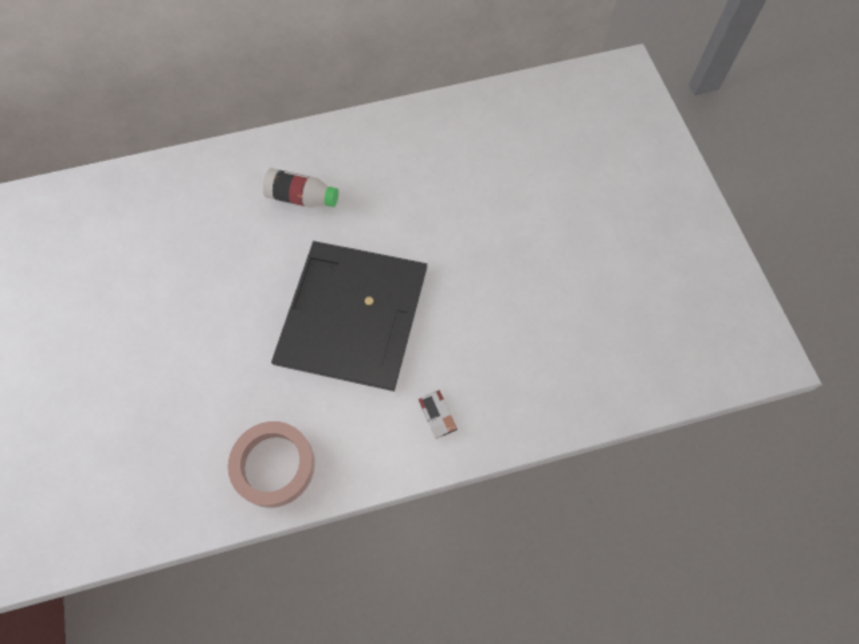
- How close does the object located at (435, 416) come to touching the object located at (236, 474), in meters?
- Approximately 0.155 metres.
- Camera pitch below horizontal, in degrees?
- Approximately 66°.
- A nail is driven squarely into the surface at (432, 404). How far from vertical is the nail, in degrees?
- Approximately 0°.
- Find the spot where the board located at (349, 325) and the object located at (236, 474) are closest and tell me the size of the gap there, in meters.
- Approximately 0.080 metres.
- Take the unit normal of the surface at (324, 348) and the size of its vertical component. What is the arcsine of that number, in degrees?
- Approximately 90°.
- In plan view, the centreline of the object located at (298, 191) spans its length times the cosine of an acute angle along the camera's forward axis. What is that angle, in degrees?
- Approximately 73°.
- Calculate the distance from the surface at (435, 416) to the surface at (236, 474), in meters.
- Approximately 0.267 metres.
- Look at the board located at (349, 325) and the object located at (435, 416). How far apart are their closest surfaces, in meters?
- Approximately 0.034 metres.
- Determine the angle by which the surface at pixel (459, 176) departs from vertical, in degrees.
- Approximately 90°.
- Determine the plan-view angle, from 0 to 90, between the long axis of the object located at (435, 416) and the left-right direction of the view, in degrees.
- Approximately 67°.
